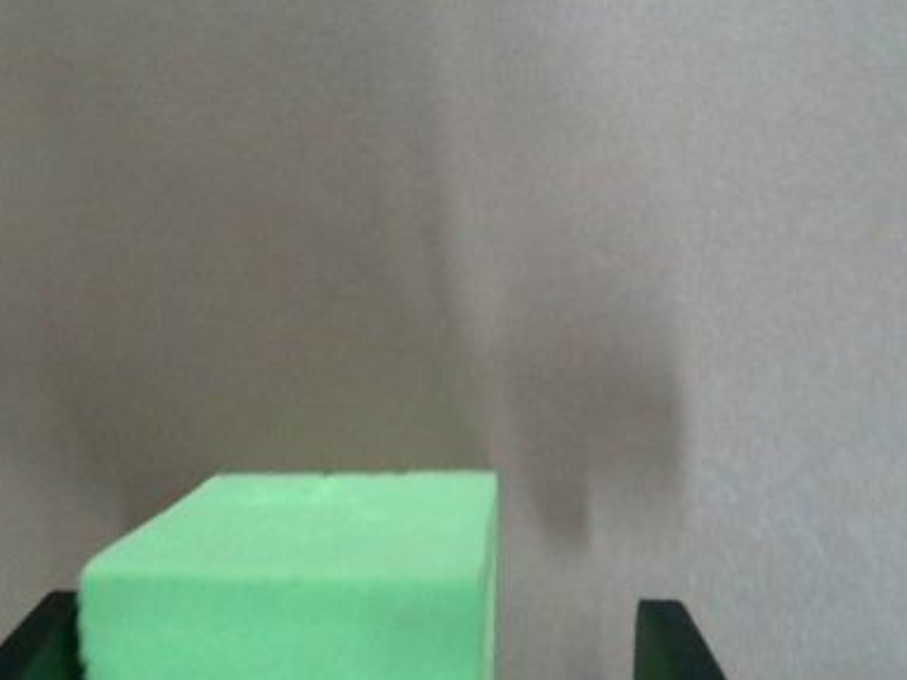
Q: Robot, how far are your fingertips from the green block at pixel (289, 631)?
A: around 4.4 cm
